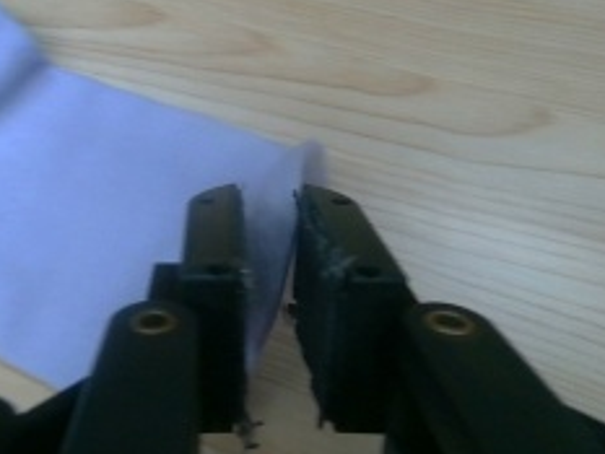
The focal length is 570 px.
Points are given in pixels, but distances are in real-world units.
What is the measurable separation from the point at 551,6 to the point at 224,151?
4.34 inches

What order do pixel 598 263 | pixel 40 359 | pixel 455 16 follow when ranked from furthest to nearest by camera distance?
1. pixel 455 16
2. pixel 598 263
3. pixel 40 359

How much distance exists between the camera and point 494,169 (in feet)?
0.536

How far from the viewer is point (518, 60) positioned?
17.5cm

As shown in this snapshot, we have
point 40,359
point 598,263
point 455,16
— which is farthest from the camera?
point 455,16

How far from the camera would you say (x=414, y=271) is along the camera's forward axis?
0.152 metres

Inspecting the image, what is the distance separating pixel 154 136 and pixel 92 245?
0.036 m

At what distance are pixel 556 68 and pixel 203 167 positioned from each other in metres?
0.107

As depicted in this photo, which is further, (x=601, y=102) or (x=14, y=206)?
(x=601, y=102)

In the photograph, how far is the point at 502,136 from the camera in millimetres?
167

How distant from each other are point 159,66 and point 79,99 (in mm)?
26

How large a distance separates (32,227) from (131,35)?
68 mm

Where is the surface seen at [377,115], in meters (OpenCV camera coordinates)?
(0.021, -0.032, 0.166)

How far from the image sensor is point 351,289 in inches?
2.94

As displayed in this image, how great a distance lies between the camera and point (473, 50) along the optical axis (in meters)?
0.175

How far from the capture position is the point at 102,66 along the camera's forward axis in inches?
6.48

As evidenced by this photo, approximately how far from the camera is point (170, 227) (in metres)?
0.150

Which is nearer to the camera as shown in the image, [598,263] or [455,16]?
[598,263]

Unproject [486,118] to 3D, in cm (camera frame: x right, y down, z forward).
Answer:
(5.1, -3.1, 16.8)

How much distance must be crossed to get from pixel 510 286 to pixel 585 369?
0.025 m

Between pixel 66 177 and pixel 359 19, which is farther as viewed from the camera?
pixel 359 19

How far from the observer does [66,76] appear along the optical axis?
162 millimetres

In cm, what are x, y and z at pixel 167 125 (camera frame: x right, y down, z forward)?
(-3.9, -2.9, 16.0)
